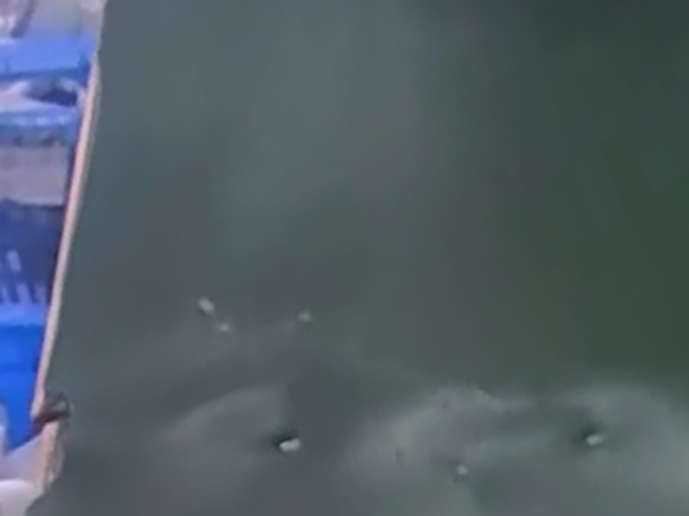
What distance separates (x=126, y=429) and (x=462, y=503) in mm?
116

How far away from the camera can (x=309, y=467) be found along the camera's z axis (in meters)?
0.45

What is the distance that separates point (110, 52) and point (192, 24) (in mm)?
37

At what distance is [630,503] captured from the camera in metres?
0.42

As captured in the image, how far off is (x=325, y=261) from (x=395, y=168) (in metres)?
0.06

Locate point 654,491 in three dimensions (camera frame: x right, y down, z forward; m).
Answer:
(0.097, 0.073, 0.429)

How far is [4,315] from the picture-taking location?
0.89 meters

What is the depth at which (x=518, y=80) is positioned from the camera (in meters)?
0.69

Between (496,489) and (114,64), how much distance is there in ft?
0.79

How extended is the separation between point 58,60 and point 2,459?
11.01 inches

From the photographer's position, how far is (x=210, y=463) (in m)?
0.45

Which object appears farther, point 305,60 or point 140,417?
point 305,60

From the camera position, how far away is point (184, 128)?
0.59 metres

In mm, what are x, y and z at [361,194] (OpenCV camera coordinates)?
(8, -31, 676)

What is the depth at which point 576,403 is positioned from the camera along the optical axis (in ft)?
1.48

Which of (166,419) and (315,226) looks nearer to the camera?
(166,419)

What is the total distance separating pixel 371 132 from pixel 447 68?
4.9 cm

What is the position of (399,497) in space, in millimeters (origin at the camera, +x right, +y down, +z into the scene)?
(18, 76, 440)

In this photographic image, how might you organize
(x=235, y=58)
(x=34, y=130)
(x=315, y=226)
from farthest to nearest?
1. (x=34, y=130)
2. (x=315, y=226)
3. (x=235, y=58)

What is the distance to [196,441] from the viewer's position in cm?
45.9

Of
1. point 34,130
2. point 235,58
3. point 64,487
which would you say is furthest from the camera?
point 34,130

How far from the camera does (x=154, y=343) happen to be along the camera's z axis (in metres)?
0.48

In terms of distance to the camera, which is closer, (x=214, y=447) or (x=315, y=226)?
(x=214, y=447)
